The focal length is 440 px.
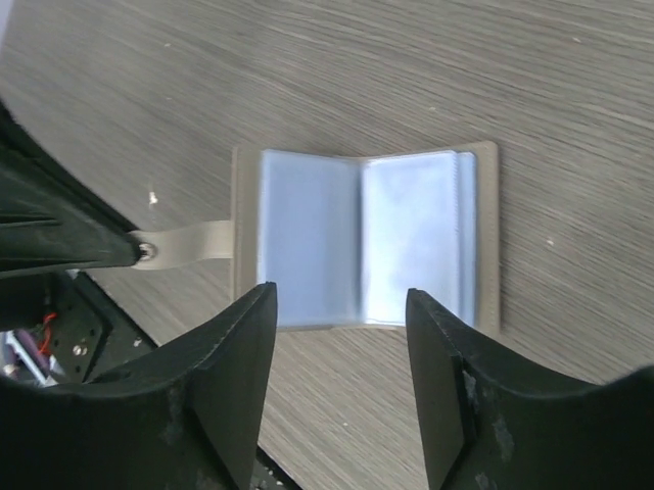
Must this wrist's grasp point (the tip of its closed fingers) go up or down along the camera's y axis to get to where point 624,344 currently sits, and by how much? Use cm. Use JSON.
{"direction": "down", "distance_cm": 3.0}

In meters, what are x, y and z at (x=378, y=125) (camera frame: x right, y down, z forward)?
(0.032, -0.073, 0.269)

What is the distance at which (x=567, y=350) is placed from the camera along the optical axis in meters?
0.213

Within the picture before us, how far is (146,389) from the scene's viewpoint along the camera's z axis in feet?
0.206

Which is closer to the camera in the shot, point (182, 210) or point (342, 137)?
point (342, 137)

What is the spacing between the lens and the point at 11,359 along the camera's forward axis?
0.469 m

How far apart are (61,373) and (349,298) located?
0.314m

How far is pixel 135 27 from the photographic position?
390 millimetres

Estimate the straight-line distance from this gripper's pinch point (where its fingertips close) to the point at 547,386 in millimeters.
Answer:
90

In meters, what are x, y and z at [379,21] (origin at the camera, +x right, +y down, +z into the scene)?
(0.033, -0.138, 0.271)

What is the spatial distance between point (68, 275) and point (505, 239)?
392mm

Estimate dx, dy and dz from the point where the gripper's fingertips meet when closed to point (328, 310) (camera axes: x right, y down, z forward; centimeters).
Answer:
(-0.2, 1.9, 9.8)

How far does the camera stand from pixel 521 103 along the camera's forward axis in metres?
0.227

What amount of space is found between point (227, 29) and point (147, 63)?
90mm

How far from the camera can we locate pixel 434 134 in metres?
0.251

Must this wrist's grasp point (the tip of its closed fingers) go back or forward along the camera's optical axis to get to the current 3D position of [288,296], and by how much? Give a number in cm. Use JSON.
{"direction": "forward", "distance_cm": 8.8}

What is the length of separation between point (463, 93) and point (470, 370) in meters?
0.204

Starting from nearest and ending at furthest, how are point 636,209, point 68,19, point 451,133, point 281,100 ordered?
point 636,209 < point 451,133 < point 281,100 < point 68,19

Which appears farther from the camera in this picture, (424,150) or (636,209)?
(424,150)

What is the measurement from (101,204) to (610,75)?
253 millimetres

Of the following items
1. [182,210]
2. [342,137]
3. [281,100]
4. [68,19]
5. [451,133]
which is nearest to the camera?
[451,133]

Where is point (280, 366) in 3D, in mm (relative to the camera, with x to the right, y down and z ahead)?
(-31, 83, 301)

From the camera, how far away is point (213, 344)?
0.094 meters

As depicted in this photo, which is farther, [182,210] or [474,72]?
[182,210]

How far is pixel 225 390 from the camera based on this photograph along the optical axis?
0.092 meters

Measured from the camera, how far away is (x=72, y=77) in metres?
0.437

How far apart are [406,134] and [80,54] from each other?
1.154 ft
